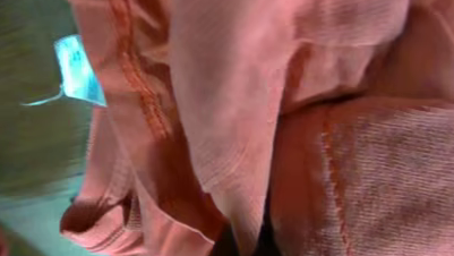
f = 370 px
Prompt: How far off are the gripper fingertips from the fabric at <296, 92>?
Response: About 42 millimeters

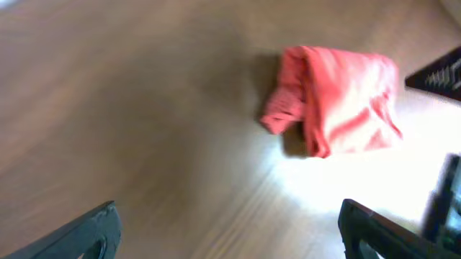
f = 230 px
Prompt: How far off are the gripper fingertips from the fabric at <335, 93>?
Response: About 310 millimeters

